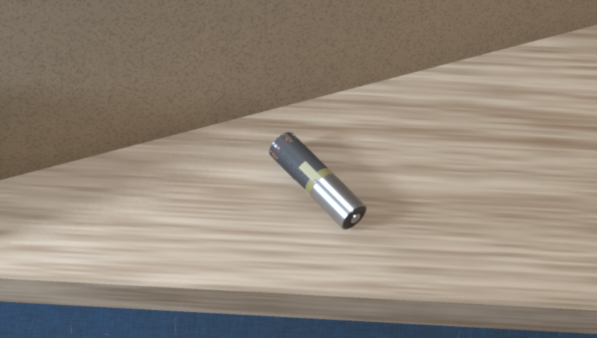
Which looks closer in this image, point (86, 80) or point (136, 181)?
point (86, 80)

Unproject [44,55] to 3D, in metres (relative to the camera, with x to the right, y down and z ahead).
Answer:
(-0.130, -0.058, 0.590)

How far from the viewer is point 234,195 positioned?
651 millimetres

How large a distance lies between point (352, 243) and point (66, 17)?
0.642 ft

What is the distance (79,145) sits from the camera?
65.5cm

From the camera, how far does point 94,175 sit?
0.659m

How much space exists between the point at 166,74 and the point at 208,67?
24 millimetres

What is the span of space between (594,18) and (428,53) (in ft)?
0.375

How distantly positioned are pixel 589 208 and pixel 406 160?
0.350 feet

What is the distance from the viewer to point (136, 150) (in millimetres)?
669

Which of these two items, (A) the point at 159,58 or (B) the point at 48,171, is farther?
(B) the point at 48,171

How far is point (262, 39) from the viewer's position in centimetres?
63.6

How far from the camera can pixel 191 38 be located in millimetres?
616

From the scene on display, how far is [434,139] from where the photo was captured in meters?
0.676

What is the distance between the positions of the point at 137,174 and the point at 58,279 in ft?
0.257

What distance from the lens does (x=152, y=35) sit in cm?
60.4

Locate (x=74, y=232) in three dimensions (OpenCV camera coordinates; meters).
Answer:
(-0.124, 0.035, 0.636)

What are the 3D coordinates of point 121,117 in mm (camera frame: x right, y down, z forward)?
(-100, -29, 648)

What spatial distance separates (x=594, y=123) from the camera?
0.684 metres

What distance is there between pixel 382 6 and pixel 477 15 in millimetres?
69
